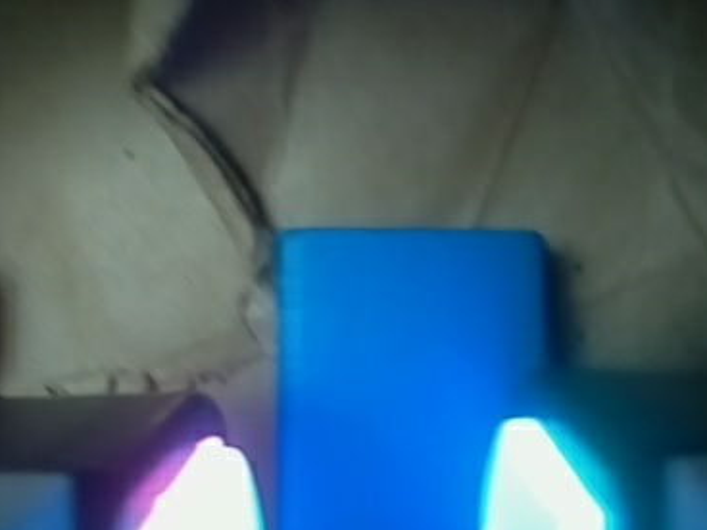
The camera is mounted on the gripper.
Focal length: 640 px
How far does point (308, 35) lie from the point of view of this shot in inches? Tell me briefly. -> About 3.4 inches.
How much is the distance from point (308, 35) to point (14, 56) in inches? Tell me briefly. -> Somewhere around 2.0 inches.
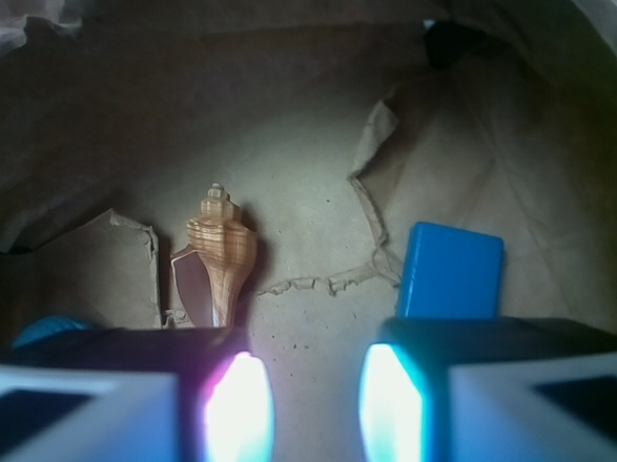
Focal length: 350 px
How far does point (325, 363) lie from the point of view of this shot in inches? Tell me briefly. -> About 5.5 inches.
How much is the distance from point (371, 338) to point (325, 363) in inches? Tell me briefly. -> Somewhere around 0.8 inches.
